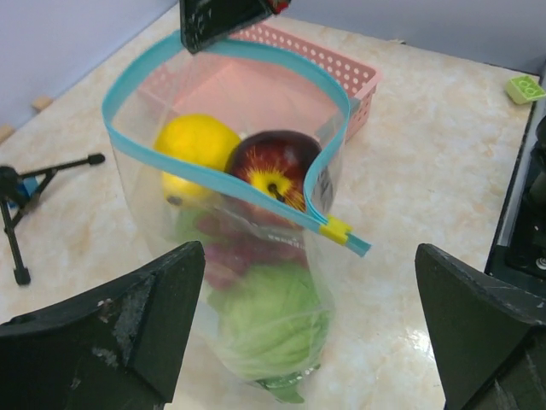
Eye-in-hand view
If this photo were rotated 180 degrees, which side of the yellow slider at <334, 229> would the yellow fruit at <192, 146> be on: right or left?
Right.

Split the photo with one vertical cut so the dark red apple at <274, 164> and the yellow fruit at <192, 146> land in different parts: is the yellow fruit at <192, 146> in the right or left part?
Left.

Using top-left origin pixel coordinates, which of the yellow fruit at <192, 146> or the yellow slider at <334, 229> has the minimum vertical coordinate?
The yellow fruit.

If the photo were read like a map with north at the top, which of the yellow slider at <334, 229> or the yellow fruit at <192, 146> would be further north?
The yellow fruit.

